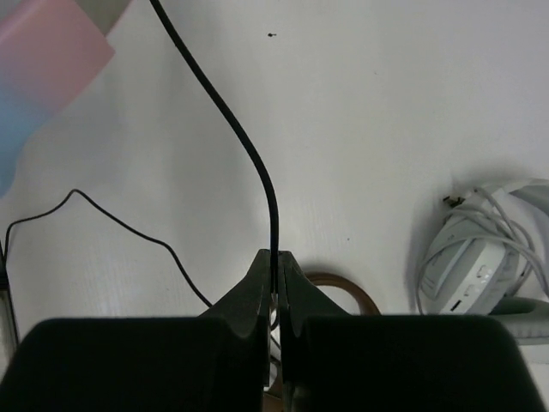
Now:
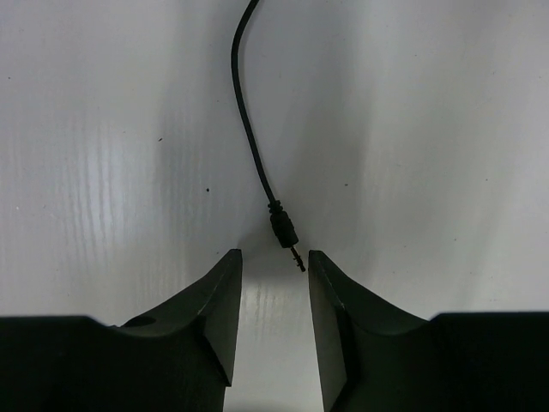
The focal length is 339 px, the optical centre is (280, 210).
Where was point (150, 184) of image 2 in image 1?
[233, 166]
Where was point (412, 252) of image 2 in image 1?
[341, 167]
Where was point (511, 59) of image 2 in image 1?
[349, 87]
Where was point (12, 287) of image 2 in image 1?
[184, 226]
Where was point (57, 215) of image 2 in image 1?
[199, 188]
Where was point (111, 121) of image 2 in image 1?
[214, 146]
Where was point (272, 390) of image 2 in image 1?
[305, 247]
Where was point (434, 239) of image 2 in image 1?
[348, 159]
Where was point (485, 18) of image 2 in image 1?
[334, 77]
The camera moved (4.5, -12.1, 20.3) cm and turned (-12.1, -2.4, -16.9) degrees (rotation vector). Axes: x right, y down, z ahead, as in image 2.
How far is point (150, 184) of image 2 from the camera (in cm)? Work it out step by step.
Same point in image 1: (233, 166)
Lens distortion: small
With the camera's turn undone = (233, 166) rotated by (12.1, 2.4, 16.9) degrees = (271, 81)
Shift in x = 271 - 150 = 121 px
Pixels from centre = 271 - 280 = -9 px
Depth = (focal length × move right - pixels from centre × move ahead) / shift = (339 × 4.5 - (-9) × 20.3) / 121 = (1525.5 - (-182.7)) / 121 = 1708.2 / 121 = 14.1 cm
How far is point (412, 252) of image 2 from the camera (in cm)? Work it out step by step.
Same point in image 1: (341, 167)
Lens distortion: small
With the camera's turn undone = (341, 167) rotated by (12.1, 2.4, 16.9) degrees = (380, 115)
Shift in y = 115 - 252 = -137 px
Pixels from centre = 115 - 210 = -95 px
Depth = (focal length × move down - pixels from centre × move ahead) / shift = (339 × (-12.1) - (-95) × 20.3) / (-137) = (-4101.9 - (-1928.5)) / (-137) = -2173.4 / (-137) = 15.9 cm
